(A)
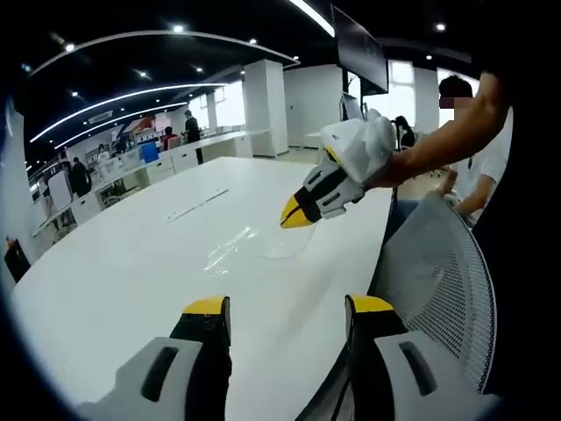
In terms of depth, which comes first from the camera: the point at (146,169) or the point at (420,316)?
The point at (420,316)
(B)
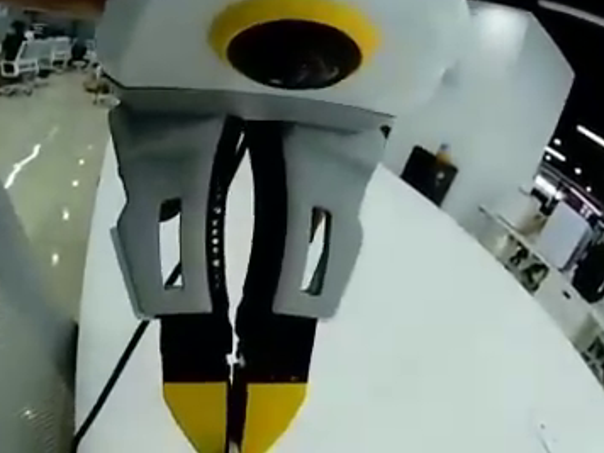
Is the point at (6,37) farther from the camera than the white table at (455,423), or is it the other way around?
The point at (6,37)
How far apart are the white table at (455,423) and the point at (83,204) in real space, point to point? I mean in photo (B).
2.317 m
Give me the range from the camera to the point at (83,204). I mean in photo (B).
2.006 m
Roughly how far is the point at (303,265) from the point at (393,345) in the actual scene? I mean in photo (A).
0.309 m
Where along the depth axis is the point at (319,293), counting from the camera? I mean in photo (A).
0.289 m
